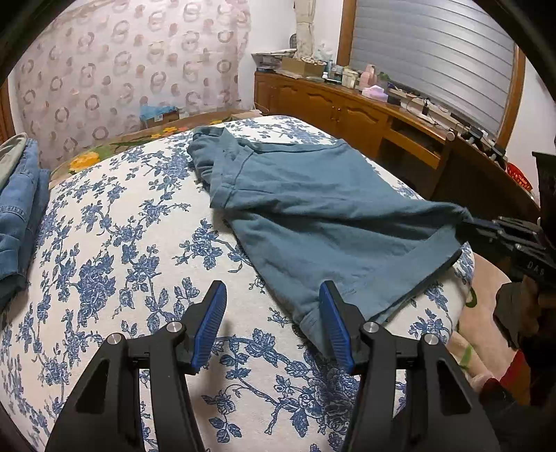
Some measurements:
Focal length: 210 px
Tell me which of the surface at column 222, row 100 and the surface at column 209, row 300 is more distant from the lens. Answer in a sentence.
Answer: The surface at column 222, row 100 is more distant.
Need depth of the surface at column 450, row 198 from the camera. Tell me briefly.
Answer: Roughly 57.4 centimeters.
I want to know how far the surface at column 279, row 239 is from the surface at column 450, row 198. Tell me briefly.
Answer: ~76.9 centimeters
